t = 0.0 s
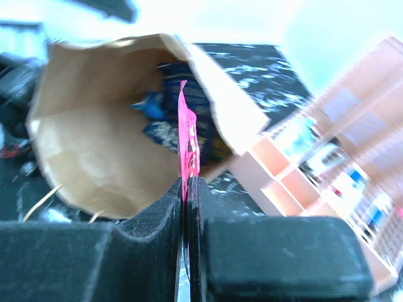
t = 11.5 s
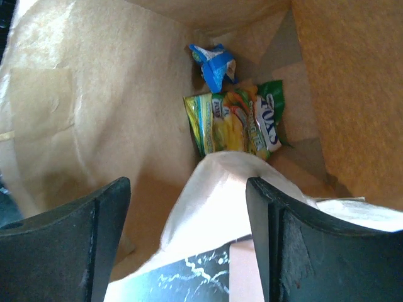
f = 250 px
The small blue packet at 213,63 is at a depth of 305 mm.
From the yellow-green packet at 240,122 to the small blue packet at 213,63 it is 85 mm.
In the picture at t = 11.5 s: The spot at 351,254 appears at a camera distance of 53 mm.
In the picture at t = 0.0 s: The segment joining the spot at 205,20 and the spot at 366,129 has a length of 523 mm.
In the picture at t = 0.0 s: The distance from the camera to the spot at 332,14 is 706 mm.
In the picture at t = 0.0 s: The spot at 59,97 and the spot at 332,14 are 754 mm apart.
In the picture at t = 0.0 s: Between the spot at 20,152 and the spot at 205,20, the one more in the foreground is the spot at 20,152.
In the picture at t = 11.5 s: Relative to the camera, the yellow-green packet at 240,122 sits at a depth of 334 mm.
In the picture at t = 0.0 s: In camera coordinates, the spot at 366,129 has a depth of 578 mm.
